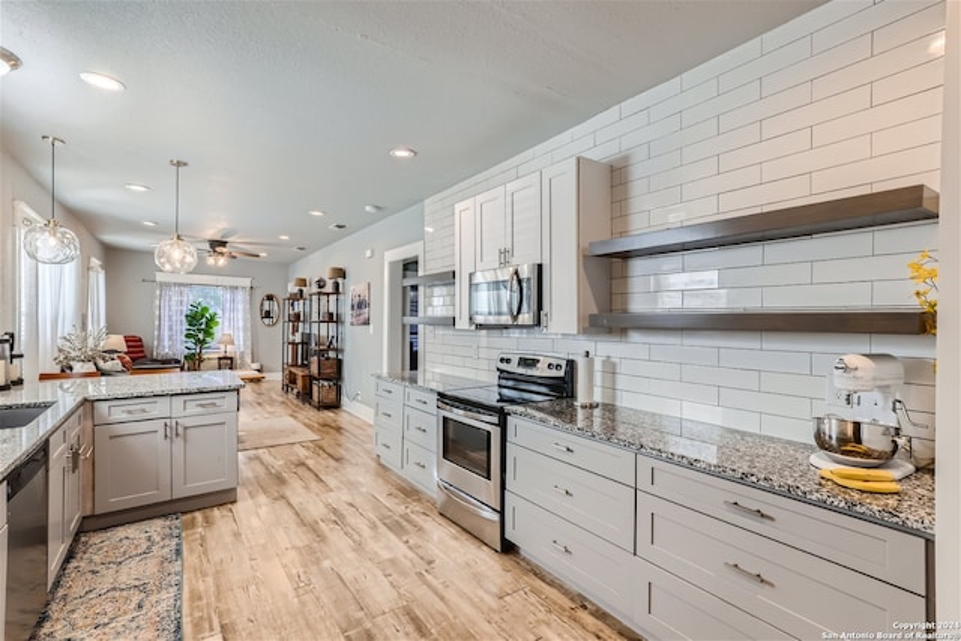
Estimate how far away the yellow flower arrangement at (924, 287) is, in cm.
147.6
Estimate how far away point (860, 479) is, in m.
1.40
